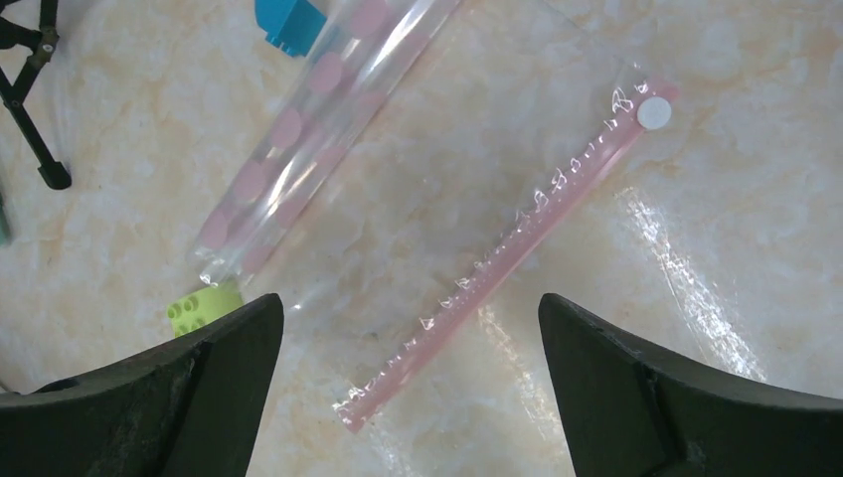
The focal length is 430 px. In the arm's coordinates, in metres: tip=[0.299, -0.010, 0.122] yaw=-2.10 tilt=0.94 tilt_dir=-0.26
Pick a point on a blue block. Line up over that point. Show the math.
Blue block: at (290, 20)
Where the gripper would land: (475, 280)
Offset right in the image ≈ -0.104 m
Offset up in the image ≈ 0.154 m
Image right, in the arm's axes = (cos(yaw), sin(yaw)) = (cos(-2.10), sin(-2.10)) = (-0.505, -0.863)
Image up, in the arm's axes = (-sin(yaw), cos(yaw)) = (0.863, -0.505)
Move = offset right × image right + offset up × image up = -0.104 × (-0.505, -0.863) + 0.154 × (0.863, -0.505) = (0.185, 0.012) m
Goal = tip + move = (0.299, -0.010) + (0.185, 0.012) = (0.484, 0.002) m
Length of the move = √(0.185² + 0.012²) = 0.185 m
Lined up before the move (within 0.02 m)? 0.185 ≥ 0.02, so no
